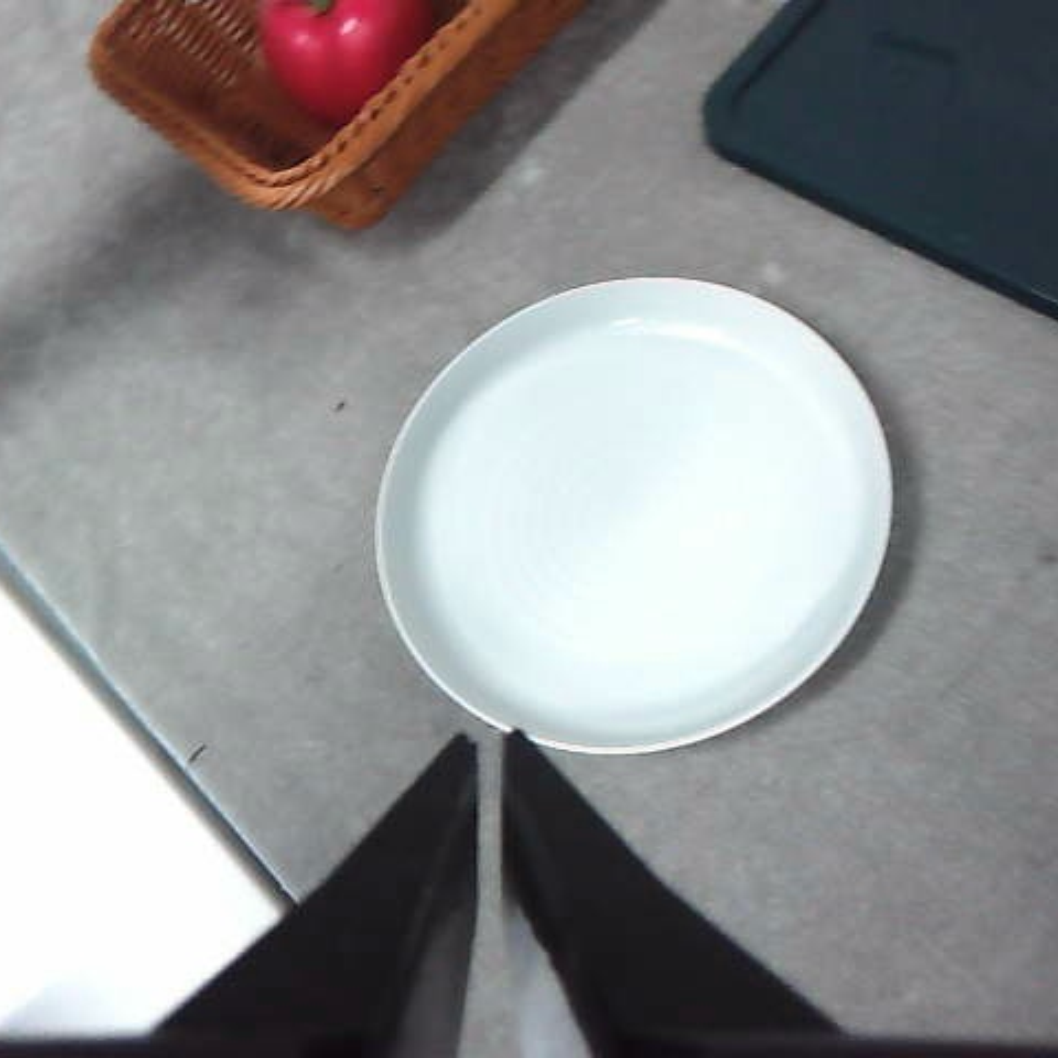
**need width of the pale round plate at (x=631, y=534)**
18.5 cm

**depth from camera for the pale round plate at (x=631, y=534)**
36.8 cm

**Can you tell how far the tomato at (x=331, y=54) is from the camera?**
45.8 cm

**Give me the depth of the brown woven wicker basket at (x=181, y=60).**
51.8 cm

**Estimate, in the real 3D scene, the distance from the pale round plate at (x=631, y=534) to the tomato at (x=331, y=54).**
26.9 cm

